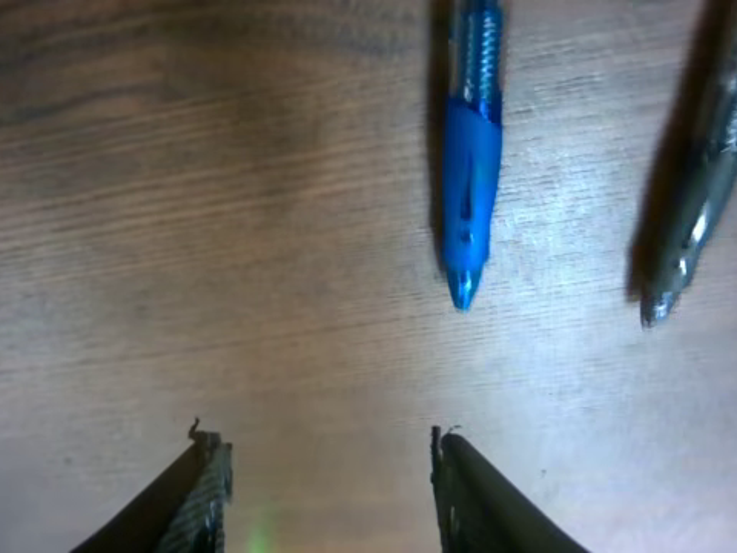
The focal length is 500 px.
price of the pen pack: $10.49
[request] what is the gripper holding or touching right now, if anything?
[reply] nothing
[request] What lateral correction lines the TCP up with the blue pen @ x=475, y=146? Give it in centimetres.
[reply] Right by 2.8 centimeters
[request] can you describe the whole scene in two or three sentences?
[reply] a wooden surface with visible grain is seen from above, with a blue pen near the top and a black or dark grey pen at the right edge. two dark gripper fingers with frayed-looking tips reach in from the bottom. there's a bright sheen on the wood toward the right and a faint green glow near the bottom.
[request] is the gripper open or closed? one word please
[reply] open
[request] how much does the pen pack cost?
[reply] $10.49
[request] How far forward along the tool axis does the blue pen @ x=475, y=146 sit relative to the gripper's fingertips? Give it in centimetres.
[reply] 2.9 centimeters
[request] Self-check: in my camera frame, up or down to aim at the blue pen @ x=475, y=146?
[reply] Up
